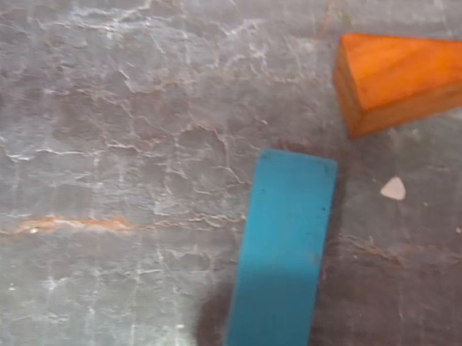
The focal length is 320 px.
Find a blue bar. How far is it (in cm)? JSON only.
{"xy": [279, 288], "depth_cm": 11.2}
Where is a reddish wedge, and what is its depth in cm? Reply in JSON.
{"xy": [421, 78], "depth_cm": 9.8}
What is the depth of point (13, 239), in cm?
14.1
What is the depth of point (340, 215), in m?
0.126
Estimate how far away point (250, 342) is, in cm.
11.1
